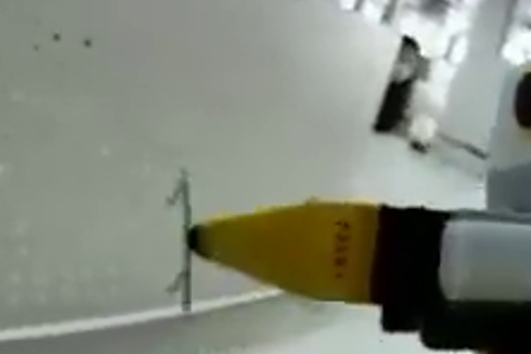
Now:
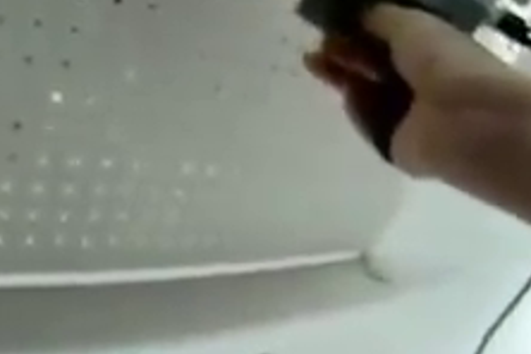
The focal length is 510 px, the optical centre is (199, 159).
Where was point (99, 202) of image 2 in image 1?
[22, 262]
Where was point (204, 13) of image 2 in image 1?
[104, 74]
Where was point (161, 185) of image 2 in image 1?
[81, 241]
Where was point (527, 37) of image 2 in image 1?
moved
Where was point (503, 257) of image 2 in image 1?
hidden
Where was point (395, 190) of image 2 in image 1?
hidden
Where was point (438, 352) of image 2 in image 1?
out of view
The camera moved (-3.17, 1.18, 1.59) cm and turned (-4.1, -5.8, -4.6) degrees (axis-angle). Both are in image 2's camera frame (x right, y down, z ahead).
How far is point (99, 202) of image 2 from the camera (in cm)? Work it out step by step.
In image 1: (22, 262)
Lens distortion: too large to triangulate
Depth by eye ≈ 41.8 cm
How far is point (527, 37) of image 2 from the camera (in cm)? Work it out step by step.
In image 1: it moved, so can't triangulate
Depth by eye ≈ 22.6 cm
